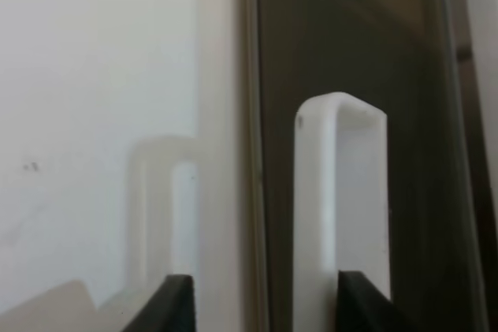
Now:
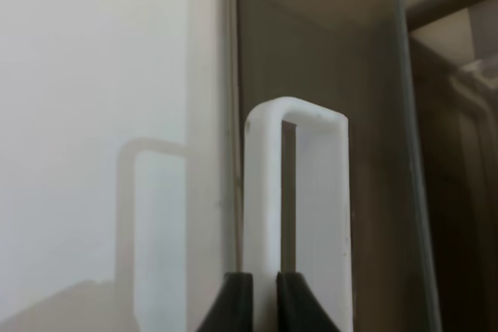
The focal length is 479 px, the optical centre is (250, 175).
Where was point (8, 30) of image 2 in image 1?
out of view
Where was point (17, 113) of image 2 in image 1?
out of view
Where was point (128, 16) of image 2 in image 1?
out of view
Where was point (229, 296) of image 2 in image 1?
on the gripper
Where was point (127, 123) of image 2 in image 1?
out of view
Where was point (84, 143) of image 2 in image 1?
out of view
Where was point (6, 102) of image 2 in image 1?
out of view
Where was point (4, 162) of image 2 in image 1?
out of view
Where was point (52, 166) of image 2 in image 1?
out of view
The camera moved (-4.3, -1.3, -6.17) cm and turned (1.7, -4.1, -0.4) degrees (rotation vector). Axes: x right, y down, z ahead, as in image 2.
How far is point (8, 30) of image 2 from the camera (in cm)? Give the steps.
Same point in image 1: out of view, so can't triangulate
Depth: about 14.7 cm
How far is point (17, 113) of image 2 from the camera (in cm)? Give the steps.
Same point in image 1: out of view, so can't triangulate
Depth: about 14.6 cm
